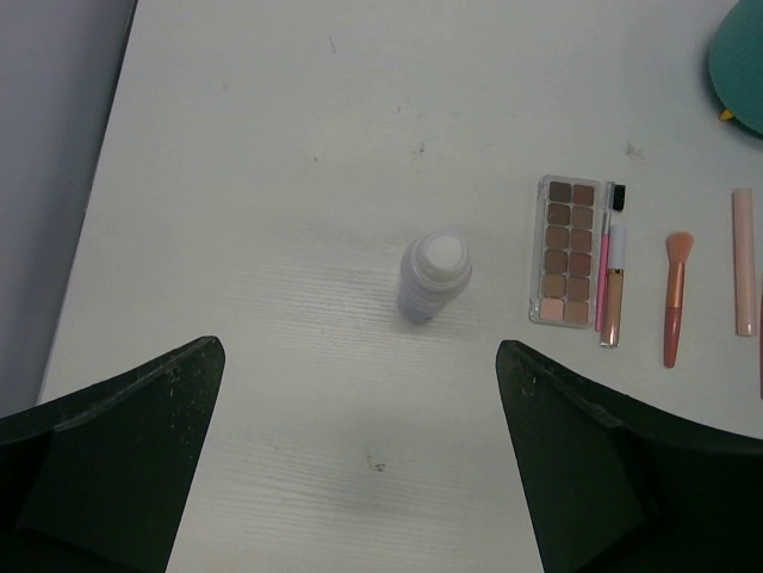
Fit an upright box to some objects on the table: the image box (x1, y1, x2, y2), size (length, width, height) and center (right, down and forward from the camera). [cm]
1. white bottle: [397, 232, 472, 322]; [3.6, 3.3, 15.6]; [2.8, 0.4, 31.8] cm

